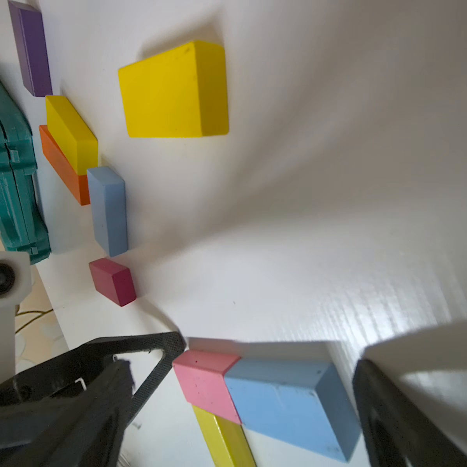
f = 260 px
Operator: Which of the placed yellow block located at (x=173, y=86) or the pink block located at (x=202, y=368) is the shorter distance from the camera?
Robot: The placed yellow block is in front.
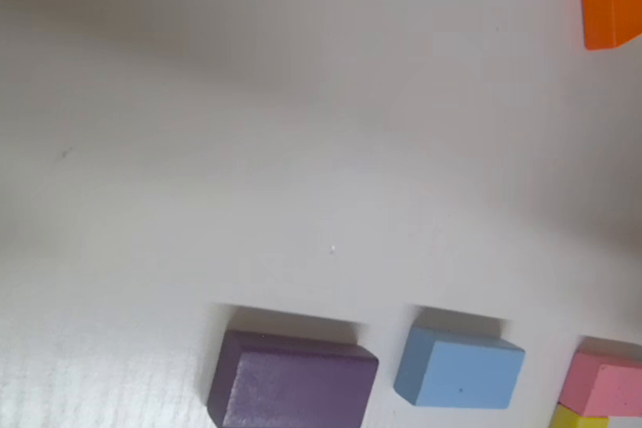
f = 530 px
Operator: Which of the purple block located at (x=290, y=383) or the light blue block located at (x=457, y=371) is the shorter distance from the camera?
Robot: The purple block is in front.
